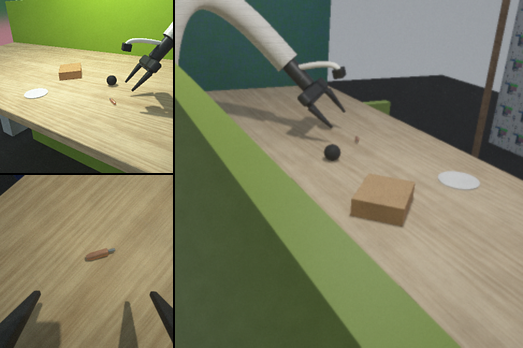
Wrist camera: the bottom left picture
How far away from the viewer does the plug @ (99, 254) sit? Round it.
~0.16 meters.
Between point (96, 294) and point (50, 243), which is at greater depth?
Point (50, 243).
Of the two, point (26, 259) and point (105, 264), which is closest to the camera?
Point (105, 264).
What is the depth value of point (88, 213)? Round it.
~0.19 meters.
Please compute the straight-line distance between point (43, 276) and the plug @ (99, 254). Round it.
~0.09 meters.
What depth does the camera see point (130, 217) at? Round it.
~0.18 meters.
